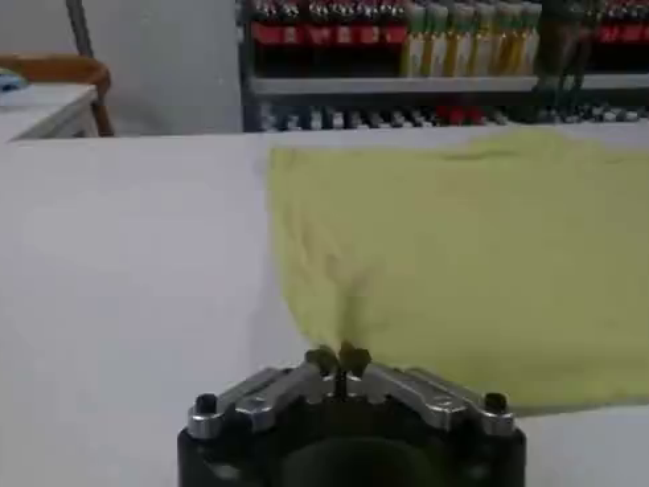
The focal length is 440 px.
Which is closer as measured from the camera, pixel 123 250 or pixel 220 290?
pixel 220 290

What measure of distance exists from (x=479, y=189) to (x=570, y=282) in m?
0.168

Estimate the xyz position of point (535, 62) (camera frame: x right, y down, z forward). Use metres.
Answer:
(0.664, -0.567, 1.392)

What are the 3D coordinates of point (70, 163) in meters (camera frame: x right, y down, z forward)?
(-0.318, -0.100, 0.534)

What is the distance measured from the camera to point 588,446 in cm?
21.7

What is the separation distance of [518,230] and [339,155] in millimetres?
242

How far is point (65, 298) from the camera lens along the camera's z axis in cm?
30.8

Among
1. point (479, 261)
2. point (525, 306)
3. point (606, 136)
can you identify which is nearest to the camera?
point (525, 306)

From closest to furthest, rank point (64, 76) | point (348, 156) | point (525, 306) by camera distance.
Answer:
point (525, 306) < point (348, 156) < point (64, 76)

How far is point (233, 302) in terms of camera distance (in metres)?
0.308

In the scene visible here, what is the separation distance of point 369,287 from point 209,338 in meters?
0.122

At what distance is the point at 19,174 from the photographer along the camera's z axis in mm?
503

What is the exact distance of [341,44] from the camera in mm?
1277

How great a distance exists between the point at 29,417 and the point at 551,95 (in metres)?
1.515

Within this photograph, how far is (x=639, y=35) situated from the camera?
1.388 metres

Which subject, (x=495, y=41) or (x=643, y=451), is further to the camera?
(x=495, y=41)

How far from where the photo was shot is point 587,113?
1559 millimetres

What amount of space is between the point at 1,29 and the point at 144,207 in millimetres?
1761

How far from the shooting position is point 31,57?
1.460 meters

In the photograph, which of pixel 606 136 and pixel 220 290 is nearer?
pixel 220 290

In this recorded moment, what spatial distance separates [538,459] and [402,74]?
4.287 ft

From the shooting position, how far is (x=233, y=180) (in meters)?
0.493

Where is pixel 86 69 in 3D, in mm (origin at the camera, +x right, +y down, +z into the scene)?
(-798, -582, 1433)
